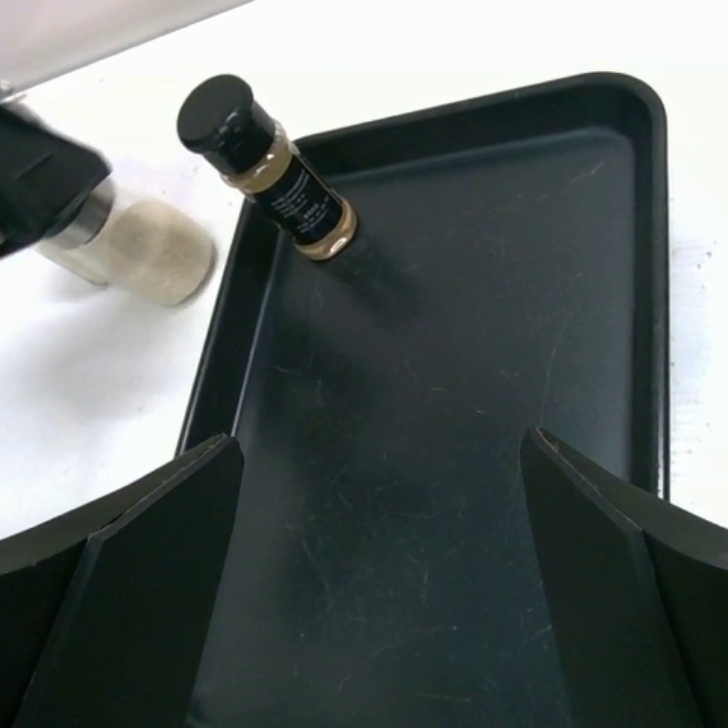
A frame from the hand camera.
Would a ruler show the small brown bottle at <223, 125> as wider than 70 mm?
Nope
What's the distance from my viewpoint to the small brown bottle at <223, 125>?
26.5 cm or so.
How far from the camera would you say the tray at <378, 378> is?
Estimated at 30.8 cm.
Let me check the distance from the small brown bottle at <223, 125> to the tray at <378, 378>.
roughly 13.9 cm
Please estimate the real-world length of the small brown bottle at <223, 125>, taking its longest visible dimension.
That's around 11.1 cm.
